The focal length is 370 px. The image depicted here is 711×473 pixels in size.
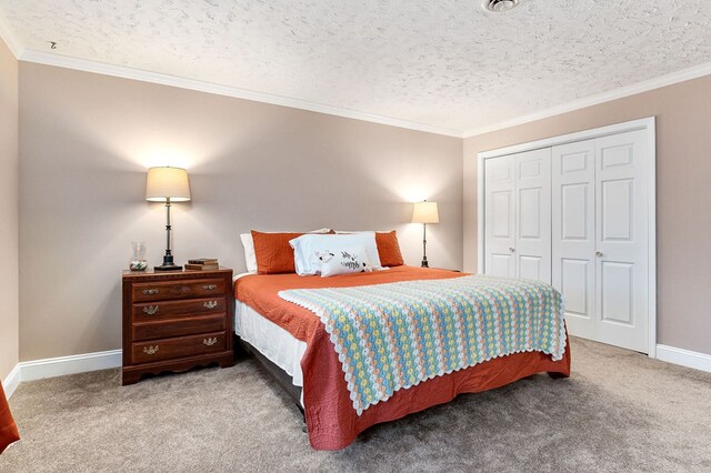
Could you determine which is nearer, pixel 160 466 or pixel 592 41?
pixel 160 466

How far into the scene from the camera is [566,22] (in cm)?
232

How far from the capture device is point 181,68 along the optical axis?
3.00 m

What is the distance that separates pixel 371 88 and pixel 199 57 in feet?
4.75

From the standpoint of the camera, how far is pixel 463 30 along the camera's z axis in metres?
2.42

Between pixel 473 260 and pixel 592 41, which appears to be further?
pixel 473 260

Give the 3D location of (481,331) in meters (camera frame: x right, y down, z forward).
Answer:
(0.72, 0.54, 2.15)

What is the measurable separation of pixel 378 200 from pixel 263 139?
1433 mm

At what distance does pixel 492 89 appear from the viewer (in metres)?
3.43

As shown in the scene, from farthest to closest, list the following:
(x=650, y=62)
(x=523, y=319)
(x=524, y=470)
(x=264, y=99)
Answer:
(x=264, y=99) → (x=650, y=62) → (x=523, y=319) → (x=524, y=470)

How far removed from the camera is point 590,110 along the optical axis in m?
3.62

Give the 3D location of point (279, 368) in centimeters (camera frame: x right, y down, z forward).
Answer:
(-45, 78, 222)

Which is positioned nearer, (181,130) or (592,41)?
(592,41)

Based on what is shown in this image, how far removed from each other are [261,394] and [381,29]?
248 centimetres

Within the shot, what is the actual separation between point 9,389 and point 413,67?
3594mm

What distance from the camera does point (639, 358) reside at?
3.15m

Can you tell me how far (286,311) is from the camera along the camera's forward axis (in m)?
2.01

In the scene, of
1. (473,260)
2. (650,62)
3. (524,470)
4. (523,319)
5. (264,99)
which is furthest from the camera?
(473,260)

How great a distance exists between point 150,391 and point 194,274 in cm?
82

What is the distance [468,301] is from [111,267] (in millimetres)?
2713

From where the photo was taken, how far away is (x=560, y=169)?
3.89 m

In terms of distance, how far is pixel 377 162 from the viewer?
4273 mm

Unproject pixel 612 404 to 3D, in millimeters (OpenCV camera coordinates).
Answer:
(1547, 1012, 2252)
